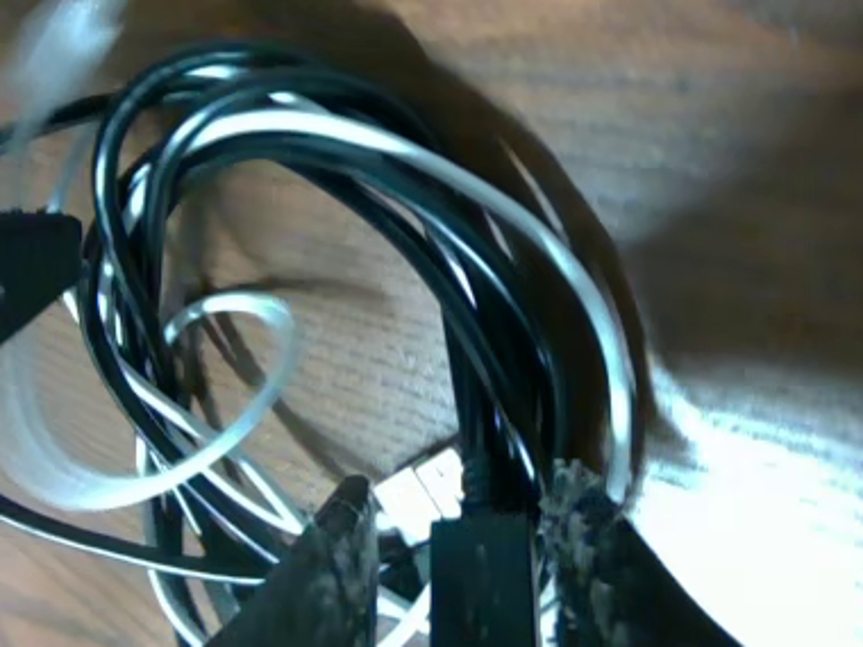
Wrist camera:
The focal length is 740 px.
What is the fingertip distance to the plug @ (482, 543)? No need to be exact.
Approx. 8mm
